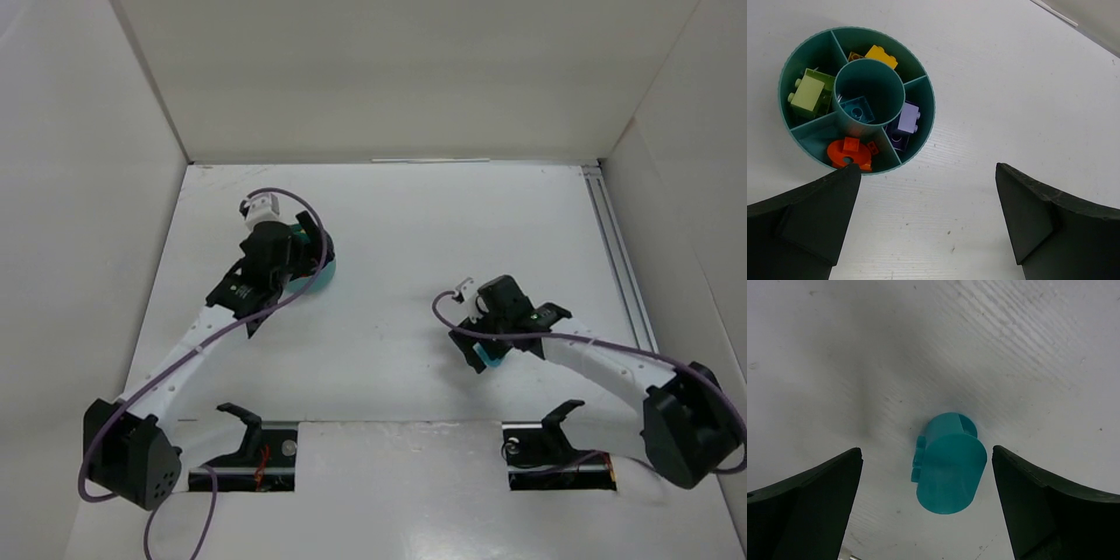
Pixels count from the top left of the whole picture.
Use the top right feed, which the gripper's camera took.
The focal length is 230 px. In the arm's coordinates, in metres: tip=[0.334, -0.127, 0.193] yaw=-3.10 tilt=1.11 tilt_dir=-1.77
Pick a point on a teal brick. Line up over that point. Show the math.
Teal brick: at (858, 109)
Where the gripper would land: (890, 172)
Gap right in the picture ≈ -0.029 m
Gap up in the picture ≈ 0.074 m
Picture right, in the arm's axes = (cos(yaw), sin(yaw)) = (cos(-3.10), sin(-3.10)) = (-0.999, -0.042)
Picture up, in the arm's axes = (-sin(yaw), cos(yaw)) = (0.042, -0.999)
Move = gap right · picture right + gap up · picture up = -0.029 · (-0.999, -0.042) + 0.074 · (0.042, -0.999) = (0.032, -0.073) m
Goal = tip + move = (0.334, -0.127) + (0.032, -0.073) = (0.366, -0.200) m
Distance to move = √(0.032² + (-0.073)²) = 0.080 m
Lined up to begin with (within 0.02 m)? 0.080 ≥ 0.02, so no
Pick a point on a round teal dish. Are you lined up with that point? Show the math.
Round teal dish: at (812, 54)
Where the gripper would land: (890, 172)
Gap right in the picture ≈ -0.079 m
Gap up in the picture ≈ 0.119 m
Picture right, in the arm's axes = (cos(yaw), sin(yaw)) = (cos(-3.10), sin(-3.10)) = (-0.999, -0.042)
Picture up, in the arm's axes = (-sin(yaw), cos(yaw)) = (0.042, -0.999)
Move = gap right · picture right + gap up · picture up = -0.079 · (-0.999, -0.042) + 0.119 · (0.042, -0.999) = (0.084, -0.116) m
Goal = tip + move = (0.334, -0.127) + (0.084, -0.116) = (0.418, -0.243) m
Distance to move = √(0.084² + (-0.116)²) = 0.143 m
Lined up (within 0.02 m)? 0.143 ≥ 0.02, so no
